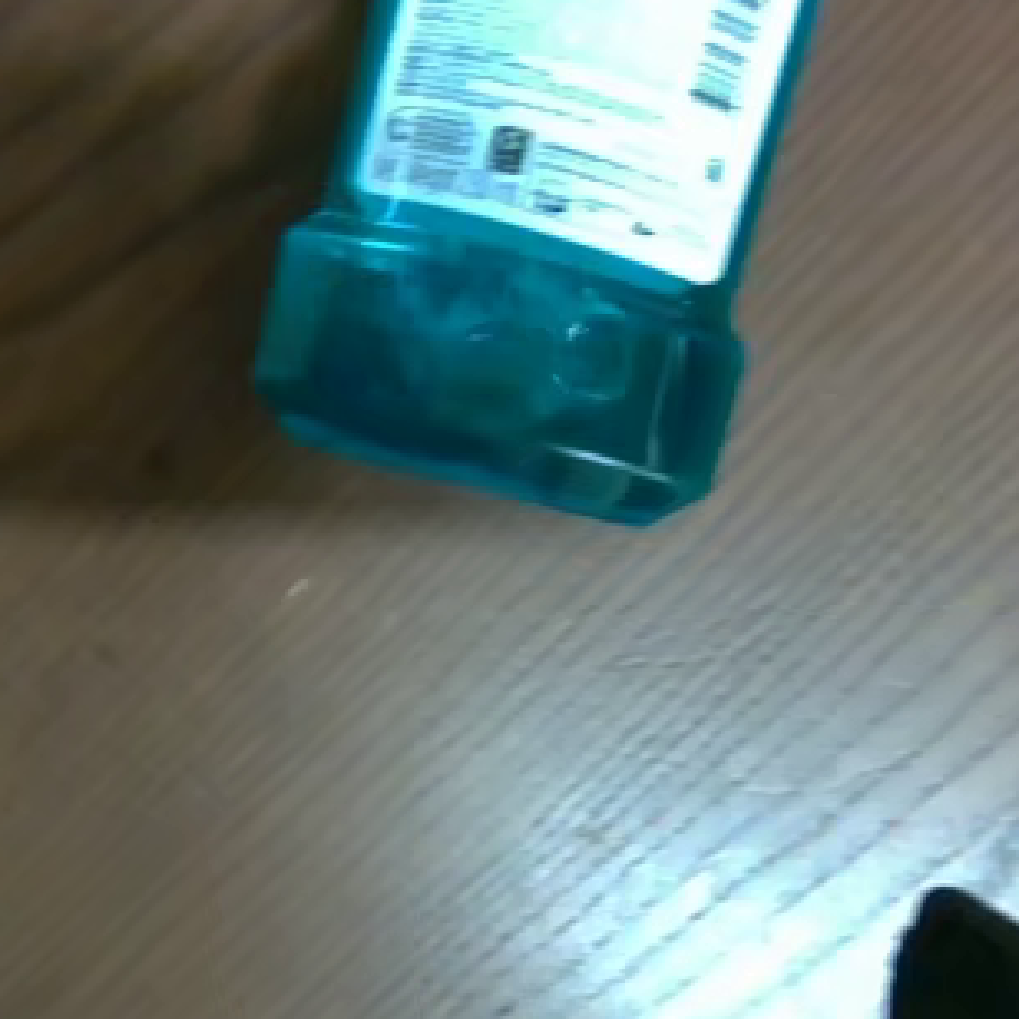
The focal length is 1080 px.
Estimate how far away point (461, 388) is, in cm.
15.7
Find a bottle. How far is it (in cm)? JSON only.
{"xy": [497, 349], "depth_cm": 15.6}
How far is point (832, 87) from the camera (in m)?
0.192
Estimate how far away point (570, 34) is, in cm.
15.0
